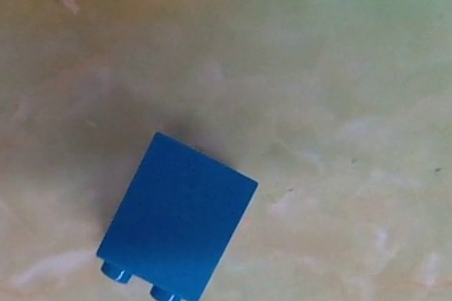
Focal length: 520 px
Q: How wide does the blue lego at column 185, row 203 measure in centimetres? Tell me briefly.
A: That'd be about 3.1 centimeters.
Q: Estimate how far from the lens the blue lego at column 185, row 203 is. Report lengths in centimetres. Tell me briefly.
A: Its depth is about 14.4 centimeters.
